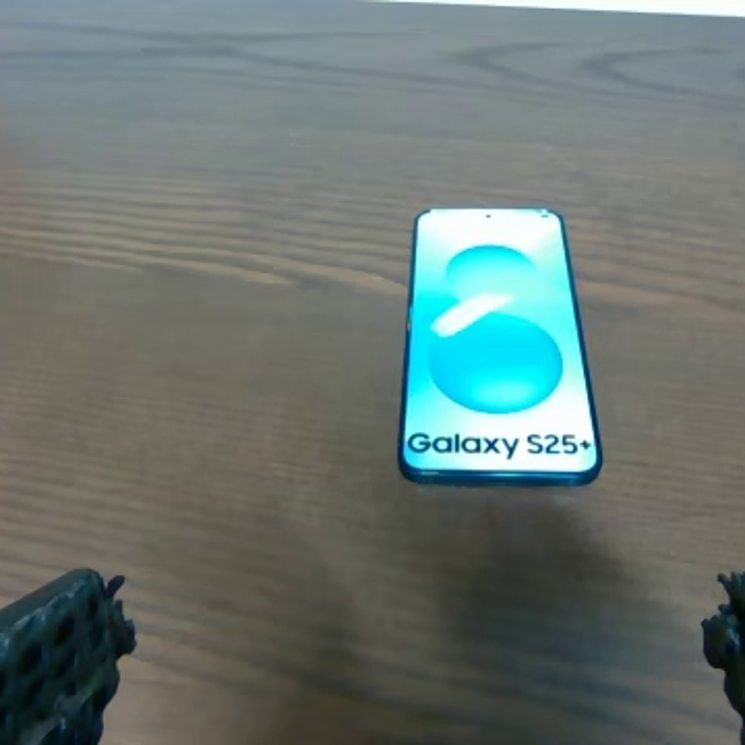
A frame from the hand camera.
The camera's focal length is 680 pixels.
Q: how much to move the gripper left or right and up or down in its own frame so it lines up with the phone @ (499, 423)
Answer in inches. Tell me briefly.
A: It's 1.3 inches right and 2.3 inches down.
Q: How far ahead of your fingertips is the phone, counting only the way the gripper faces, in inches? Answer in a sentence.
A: Along where the gripper points, the separation between its tips and the phone is 5.9 inches.
